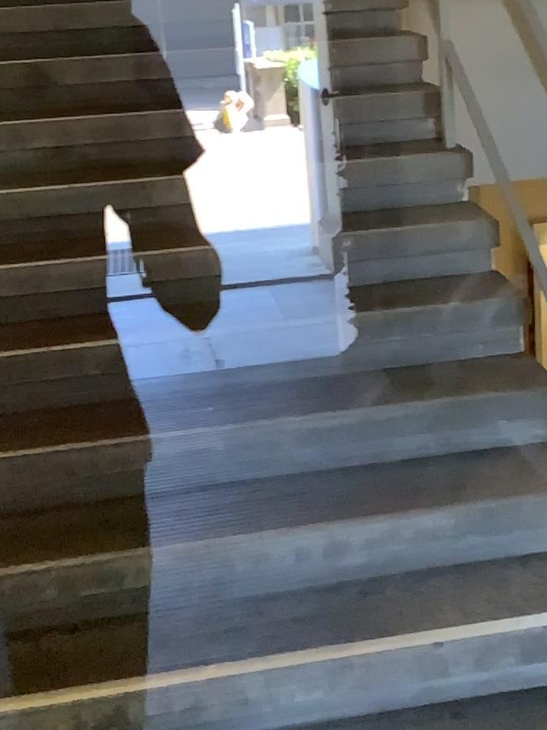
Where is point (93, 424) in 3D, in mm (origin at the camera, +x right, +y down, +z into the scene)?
(-205, 68, 1488)

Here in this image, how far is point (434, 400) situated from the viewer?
3.26 meters

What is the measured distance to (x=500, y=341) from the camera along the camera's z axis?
3411mm

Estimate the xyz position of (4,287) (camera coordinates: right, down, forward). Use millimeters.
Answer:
(-289, -84, 1393)

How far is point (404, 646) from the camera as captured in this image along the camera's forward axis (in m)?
2.74

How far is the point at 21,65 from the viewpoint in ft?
3.76

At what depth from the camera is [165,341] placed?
341 cm

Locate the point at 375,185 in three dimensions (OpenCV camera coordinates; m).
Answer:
(0.31, -0.55, 3.85)

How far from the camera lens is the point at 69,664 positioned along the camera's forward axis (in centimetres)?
280

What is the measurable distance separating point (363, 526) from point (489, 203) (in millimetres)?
1072

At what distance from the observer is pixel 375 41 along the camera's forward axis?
4.31 m

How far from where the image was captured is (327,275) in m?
3.63

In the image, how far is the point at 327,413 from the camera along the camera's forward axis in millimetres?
3243
